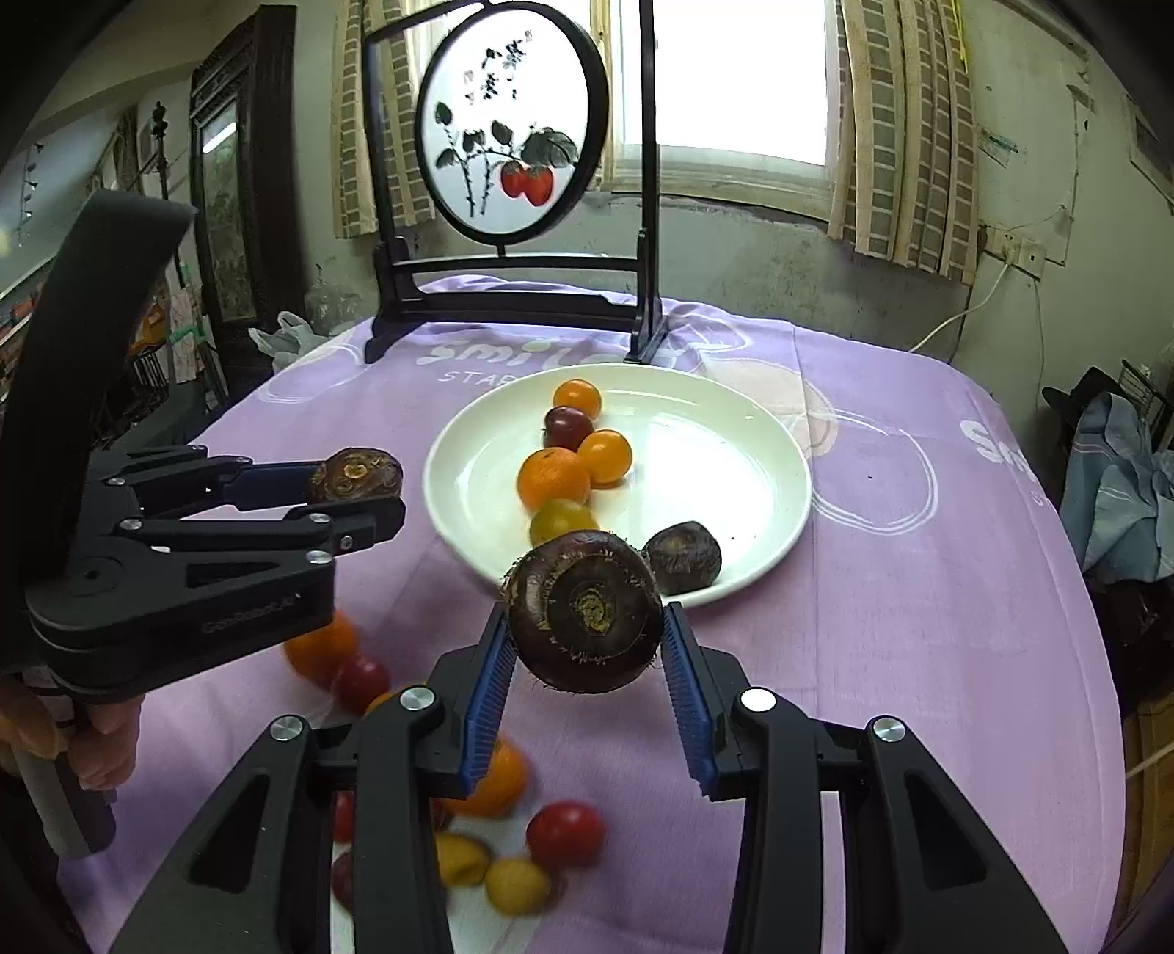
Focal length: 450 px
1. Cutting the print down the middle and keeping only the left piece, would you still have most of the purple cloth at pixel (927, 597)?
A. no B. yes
A
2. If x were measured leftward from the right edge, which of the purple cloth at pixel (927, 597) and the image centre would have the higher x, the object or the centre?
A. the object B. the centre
B
